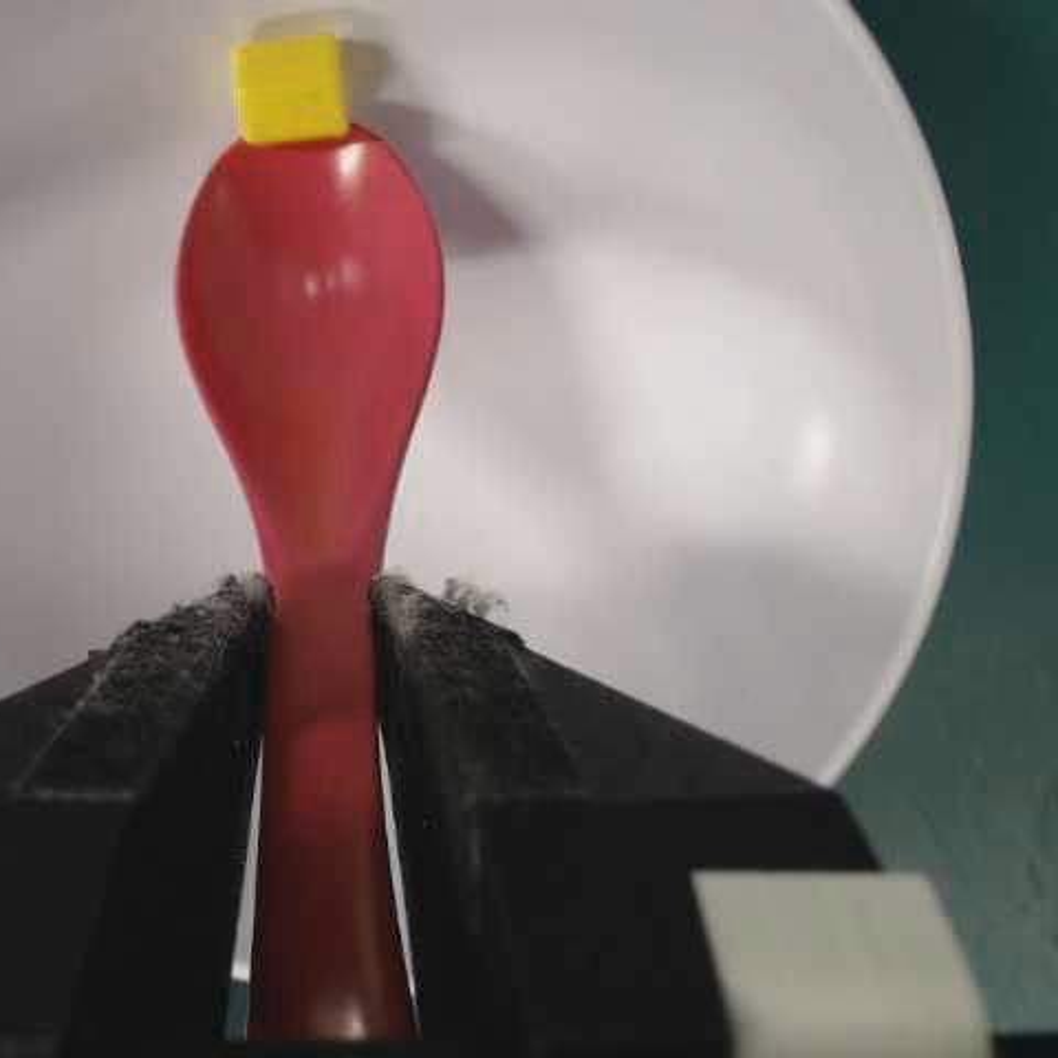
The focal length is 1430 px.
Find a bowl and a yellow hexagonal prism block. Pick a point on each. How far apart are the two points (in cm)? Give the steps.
Bowl: at (706, 397), depth: about 20.4 cm
Yellow hexagonal prism block: at (289, 89), depth: about 18.0 cm
Difference in the image plane: about 6.9 cm
Depth difference = 20.4 - 18.0 = 2.4 cm
Total distance = sqrt(difference in the image plane^2 + depth difference^2) = sqrt(6.9^2 + 2.4^2) = 7.3 cm
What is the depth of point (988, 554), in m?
0.223
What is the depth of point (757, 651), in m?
0.191
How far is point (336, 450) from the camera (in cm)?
17.1
